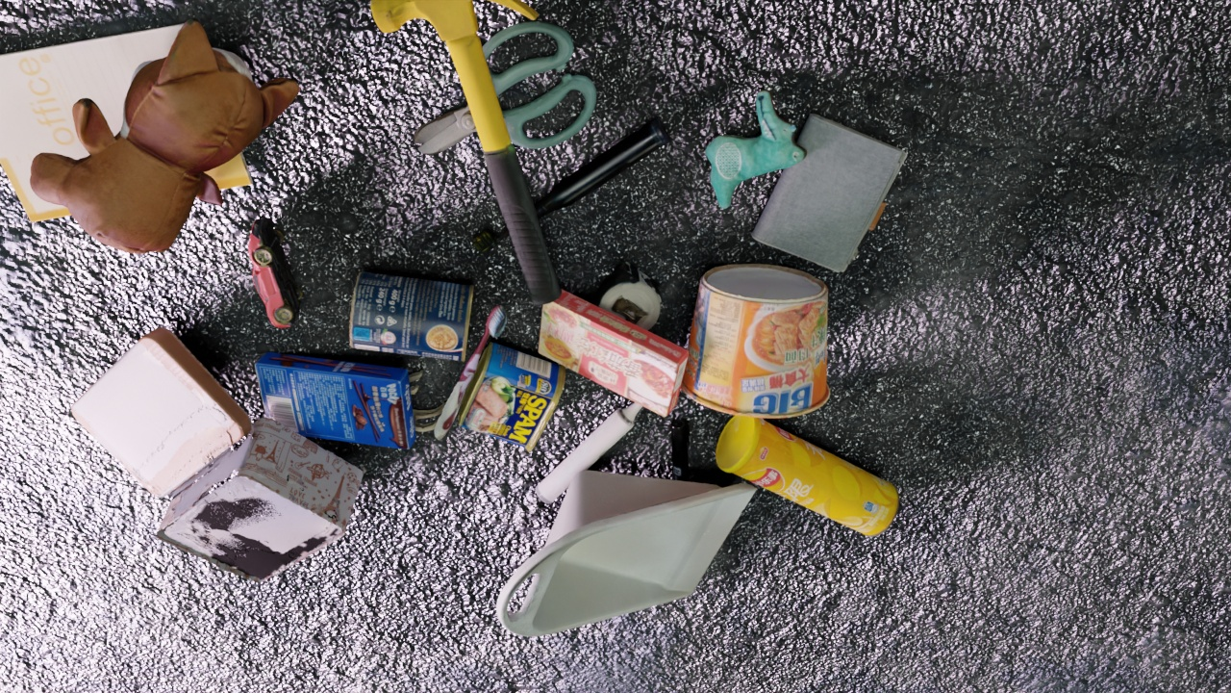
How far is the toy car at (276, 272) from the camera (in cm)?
83.3
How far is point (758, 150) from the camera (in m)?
0.80
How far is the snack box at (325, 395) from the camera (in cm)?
90.1
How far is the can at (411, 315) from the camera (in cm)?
85.3
